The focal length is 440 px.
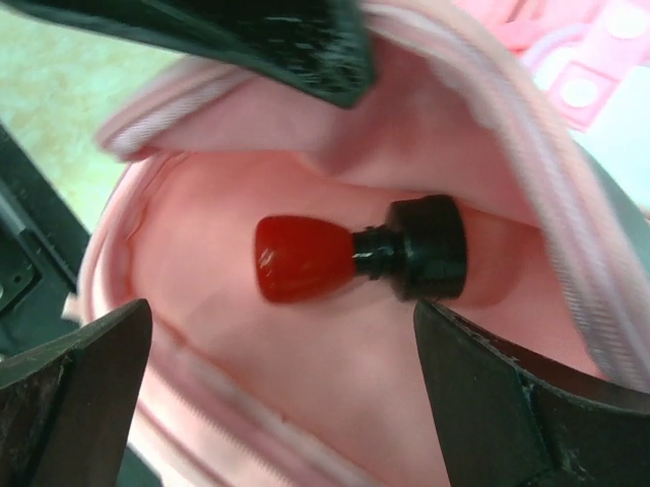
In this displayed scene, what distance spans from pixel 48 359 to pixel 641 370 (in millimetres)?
126

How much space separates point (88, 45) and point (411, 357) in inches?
15.85

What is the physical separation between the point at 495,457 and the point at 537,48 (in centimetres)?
20.1

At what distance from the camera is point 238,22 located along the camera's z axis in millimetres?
89

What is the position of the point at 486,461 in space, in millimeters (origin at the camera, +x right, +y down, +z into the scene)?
(35, 47, 97)

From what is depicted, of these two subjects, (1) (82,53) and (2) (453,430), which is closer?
(2) (453,430)

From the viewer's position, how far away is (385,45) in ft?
0.351

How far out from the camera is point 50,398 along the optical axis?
0.265 feet

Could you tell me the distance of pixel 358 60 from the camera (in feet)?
0.313

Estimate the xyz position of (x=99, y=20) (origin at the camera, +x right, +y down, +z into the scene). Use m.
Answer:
(-0.044, -0.043, 0.082)

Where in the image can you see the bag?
(290, 386)

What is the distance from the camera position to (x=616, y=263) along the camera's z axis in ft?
0.312

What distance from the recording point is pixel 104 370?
4.12 inches

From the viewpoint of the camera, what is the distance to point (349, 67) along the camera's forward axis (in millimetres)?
96

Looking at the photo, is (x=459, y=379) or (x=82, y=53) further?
(x=82, y=53)

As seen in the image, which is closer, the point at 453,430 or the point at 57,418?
the point at 57,418

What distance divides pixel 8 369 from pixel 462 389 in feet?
0.330

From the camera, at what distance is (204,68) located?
0.104 metres
